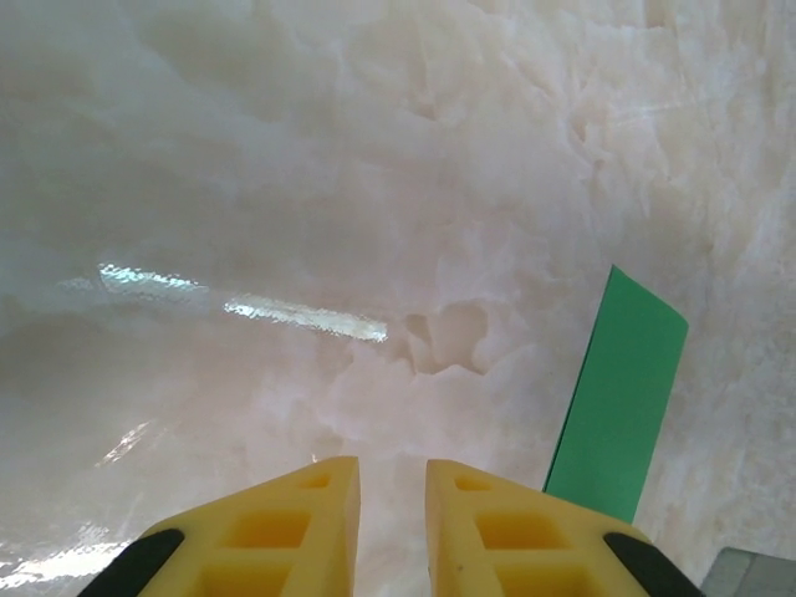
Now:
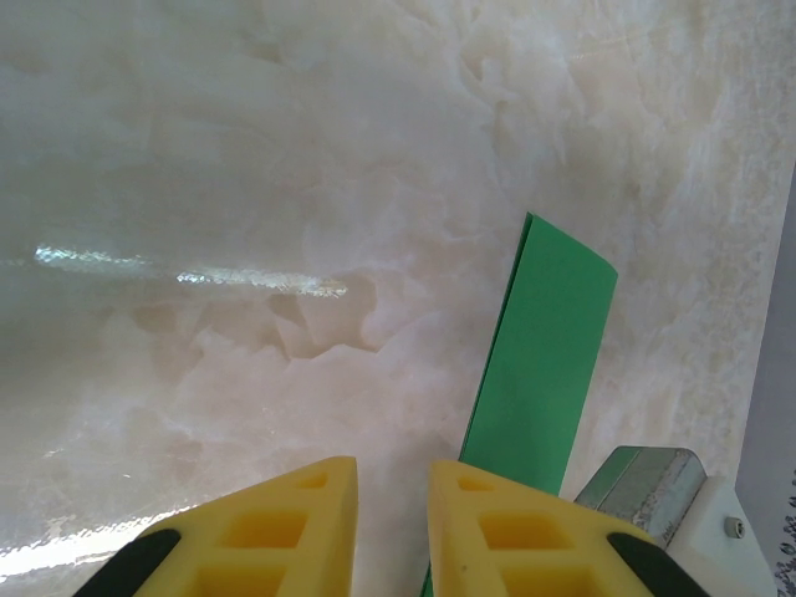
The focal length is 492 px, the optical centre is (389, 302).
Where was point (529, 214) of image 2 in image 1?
[613, 265]
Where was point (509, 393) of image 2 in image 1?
[588, 429]
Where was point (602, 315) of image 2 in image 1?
[674, 364]
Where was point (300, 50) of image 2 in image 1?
[449, 110]
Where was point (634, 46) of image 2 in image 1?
[713, 116]
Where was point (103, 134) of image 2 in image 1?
[306, 170]
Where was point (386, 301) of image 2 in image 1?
[494, 330]
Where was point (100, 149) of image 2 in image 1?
[302, 182]
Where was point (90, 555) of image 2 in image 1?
hidden
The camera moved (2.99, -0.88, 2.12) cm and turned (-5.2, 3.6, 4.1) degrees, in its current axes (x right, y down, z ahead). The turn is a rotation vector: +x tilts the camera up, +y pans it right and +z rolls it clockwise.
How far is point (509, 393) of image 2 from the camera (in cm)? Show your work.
Same point in image 1: (588, 429)
Lens distortion: small
With the camera's turn undone = (588, 429) rotated by (5.2, -3.6, -4.1) degrees = (556, 367)
Shift in x = 556 - 509 = 47 px
Pixels from centre = 556 - 389 = 167 px
Depth = (focal length · move right - pixels from centre · move ahead) / shift = (492 · 2.99 - 167 · 2.12) / 47 = (1471.08 - 354.04) / 47 = 1117.04 / 47 = 23.8 cm
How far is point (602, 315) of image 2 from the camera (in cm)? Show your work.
Same point in image 1: (674, 364)
Lens distortion: small
With the camera's turn undone = (674, 364) rotated by (5.2, -3.6, -4.1) degrees = (635, 299)
Shift in x = 635 - 602 = 33 px
Pixels from centre = 635 - 389 = 246 px
Depth = (focal length · move right - pixels from centre · move ahead) / shift = (492 · 2.99 - 246 · 2.12) / 33 = (1471.08 - 521.52) / 33 = 949.56 / 33 = 28.8 cm
